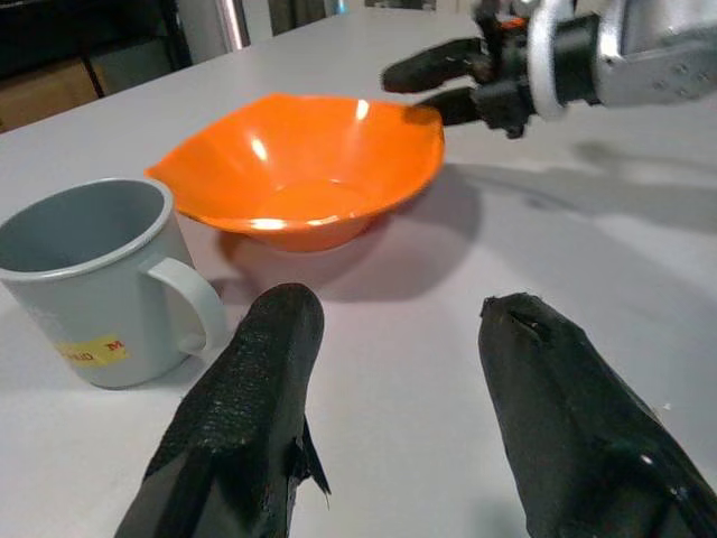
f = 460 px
How far from the camera would you say pixel (389, 325) is in centimetres? Reply in plain English. I'd estimate 24.9 centimetres.
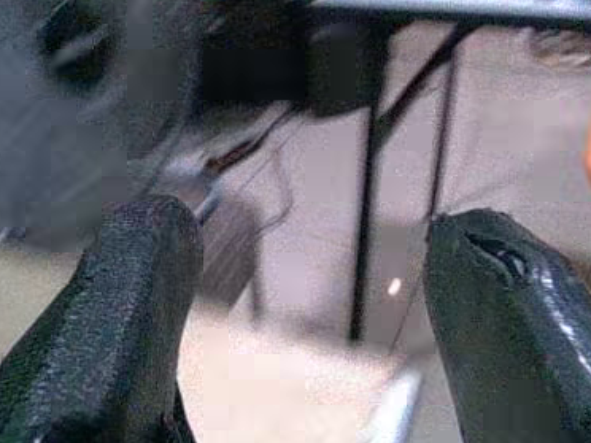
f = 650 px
How far from the camera would you say pixel (436, 262) is in centimetres? Reply in plain English. I'd estimate 9.8 centimetres.
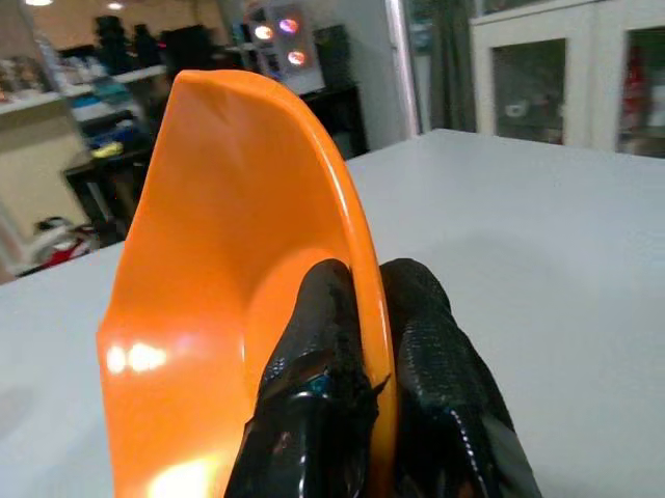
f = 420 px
How far from the camera would you say pixel (613, 21) is in centimetres? Reply in plain English. I'd estimate 79.5 centimetres.
